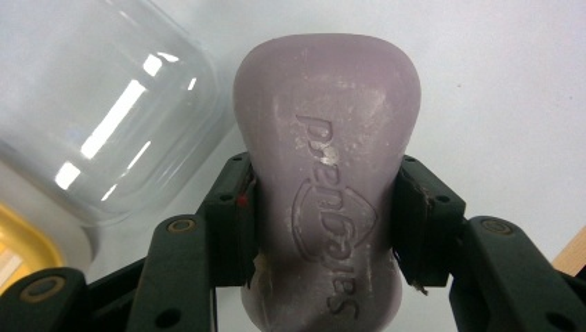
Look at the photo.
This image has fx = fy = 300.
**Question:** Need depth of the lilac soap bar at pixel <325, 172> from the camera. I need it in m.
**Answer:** 0.071 m

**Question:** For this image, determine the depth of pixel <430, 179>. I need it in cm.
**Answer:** 7.9 cm

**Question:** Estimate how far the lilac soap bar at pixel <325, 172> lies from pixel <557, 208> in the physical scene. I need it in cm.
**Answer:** 17.3 cm

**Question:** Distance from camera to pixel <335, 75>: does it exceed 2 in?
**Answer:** yes

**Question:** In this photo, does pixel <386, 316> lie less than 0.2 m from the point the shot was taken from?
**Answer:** yes

